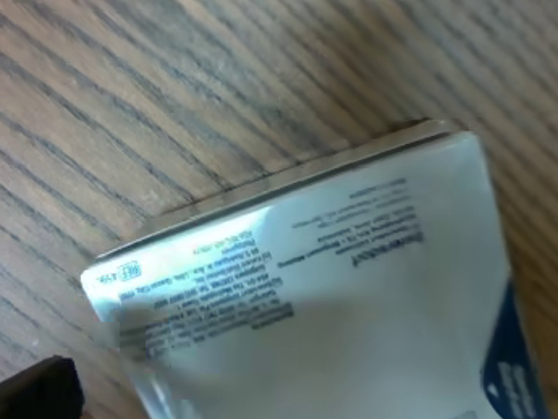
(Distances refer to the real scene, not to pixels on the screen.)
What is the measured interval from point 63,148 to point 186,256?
61mm

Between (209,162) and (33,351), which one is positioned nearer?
(209,162)

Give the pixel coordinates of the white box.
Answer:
[327, 311]

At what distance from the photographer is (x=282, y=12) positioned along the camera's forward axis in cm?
12.5

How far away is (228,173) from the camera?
137 mm

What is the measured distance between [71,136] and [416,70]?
8.9cm

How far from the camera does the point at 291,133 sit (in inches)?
5.21

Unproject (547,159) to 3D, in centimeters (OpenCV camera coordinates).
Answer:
(6.7, -1.3, 12.6)

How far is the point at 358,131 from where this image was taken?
13.0cm

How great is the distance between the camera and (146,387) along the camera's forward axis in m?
0.106

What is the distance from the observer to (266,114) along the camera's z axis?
13.2 centimetres

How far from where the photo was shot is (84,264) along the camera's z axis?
0.149 m

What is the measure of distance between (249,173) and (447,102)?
0.173ft

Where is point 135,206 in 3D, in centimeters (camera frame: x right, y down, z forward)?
(-3.8, -0.1, 14.2)

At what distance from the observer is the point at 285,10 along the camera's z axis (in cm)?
12.5

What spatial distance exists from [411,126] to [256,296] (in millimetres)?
59

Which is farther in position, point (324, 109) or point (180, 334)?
point (324, 109)

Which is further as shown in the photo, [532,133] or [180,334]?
[532,133]
